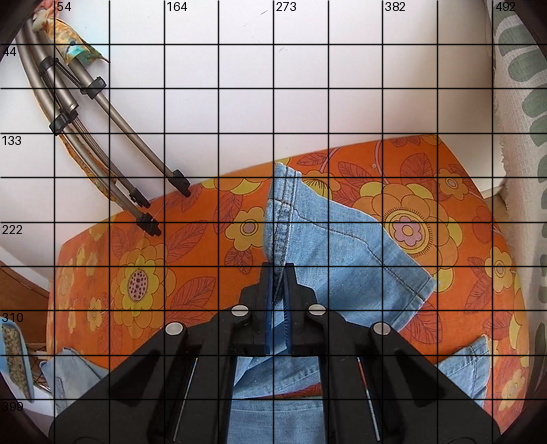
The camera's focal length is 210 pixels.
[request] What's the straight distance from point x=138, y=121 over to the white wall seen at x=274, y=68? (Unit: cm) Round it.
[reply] approx. 21cm
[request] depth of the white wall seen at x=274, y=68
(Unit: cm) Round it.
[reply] approx. 22cm
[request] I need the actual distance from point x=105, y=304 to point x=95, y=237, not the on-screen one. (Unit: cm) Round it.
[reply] approx. 22cm
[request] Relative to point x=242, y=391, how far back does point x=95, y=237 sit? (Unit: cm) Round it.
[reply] approx. 24cm
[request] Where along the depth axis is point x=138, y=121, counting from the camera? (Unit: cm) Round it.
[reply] approx. 24cm
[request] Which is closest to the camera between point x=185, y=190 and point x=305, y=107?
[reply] point x=305, y=107
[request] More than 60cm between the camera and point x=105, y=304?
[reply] no
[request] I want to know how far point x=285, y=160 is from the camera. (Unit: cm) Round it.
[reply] approx. 35cm
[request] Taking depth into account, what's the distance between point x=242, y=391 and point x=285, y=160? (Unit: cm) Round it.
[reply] approx. 34cm
